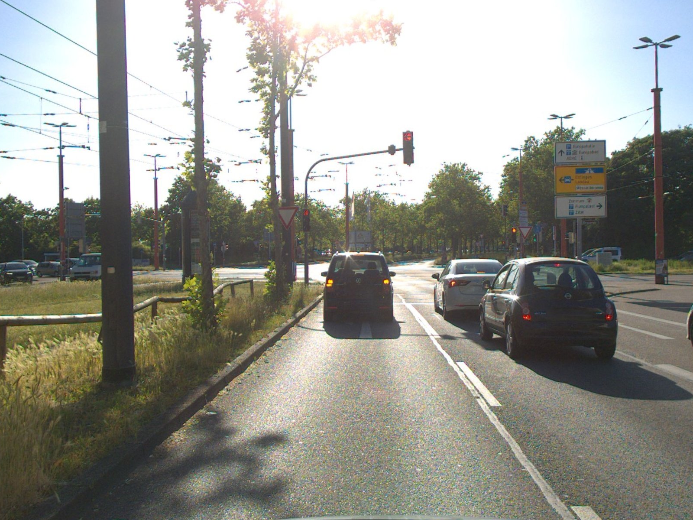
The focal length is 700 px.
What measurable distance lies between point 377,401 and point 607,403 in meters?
2.46

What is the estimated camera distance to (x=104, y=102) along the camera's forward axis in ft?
24.4

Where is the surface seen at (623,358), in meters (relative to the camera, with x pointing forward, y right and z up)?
(10.71, 4.30, -1.45)

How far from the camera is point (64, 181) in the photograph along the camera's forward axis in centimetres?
5982

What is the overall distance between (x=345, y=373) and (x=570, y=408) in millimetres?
3232

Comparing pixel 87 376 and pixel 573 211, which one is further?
pixel 573 211

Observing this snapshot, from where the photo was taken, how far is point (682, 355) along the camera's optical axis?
10896 millimetres

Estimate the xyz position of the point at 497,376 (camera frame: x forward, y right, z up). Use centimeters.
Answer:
(903, 195, -145)

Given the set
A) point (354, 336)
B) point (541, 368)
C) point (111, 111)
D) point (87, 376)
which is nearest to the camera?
point (111, 111)

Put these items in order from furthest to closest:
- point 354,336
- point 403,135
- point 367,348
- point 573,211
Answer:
point 573,211
point 403,135
point 354,336
point 367,348

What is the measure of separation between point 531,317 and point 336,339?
13.1 feet

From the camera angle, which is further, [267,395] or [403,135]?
[403,135]

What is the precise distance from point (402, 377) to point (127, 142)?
4278 mm

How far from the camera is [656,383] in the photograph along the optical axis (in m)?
8.62

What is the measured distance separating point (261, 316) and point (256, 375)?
6094mm

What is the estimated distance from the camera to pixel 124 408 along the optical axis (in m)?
6.46

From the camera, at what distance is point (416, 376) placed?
900cm

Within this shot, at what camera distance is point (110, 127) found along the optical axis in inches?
291

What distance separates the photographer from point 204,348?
9687 millimetres

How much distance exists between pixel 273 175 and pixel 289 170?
28078 millimetres

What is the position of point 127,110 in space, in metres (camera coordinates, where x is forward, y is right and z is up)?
(7.51, -2.32, 1.52)

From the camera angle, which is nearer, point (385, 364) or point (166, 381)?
point (166, 381)

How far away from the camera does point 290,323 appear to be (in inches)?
586
